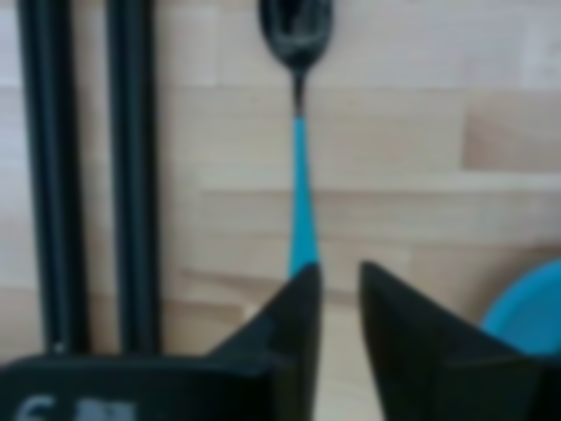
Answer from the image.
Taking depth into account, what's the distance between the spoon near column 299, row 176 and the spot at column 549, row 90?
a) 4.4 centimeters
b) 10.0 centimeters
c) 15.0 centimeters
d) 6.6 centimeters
c)
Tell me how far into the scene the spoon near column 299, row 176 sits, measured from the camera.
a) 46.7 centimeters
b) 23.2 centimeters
b)
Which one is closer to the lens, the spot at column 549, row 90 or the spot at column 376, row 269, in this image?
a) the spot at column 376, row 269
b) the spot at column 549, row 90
a)
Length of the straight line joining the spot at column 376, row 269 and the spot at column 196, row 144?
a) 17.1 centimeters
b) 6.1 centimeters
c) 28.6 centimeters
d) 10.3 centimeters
a)
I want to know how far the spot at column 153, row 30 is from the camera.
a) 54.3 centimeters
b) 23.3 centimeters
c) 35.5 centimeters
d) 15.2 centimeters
b)
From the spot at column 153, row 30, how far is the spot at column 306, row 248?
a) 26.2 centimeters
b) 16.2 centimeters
b)
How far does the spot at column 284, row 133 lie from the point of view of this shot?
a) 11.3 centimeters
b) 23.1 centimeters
b)
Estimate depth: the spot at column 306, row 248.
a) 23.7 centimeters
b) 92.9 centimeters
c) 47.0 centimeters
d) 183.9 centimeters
a)
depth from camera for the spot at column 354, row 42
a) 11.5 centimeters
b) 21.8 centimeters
b)
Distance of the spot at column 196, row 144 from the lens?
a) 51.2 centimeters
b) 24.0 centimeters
b)
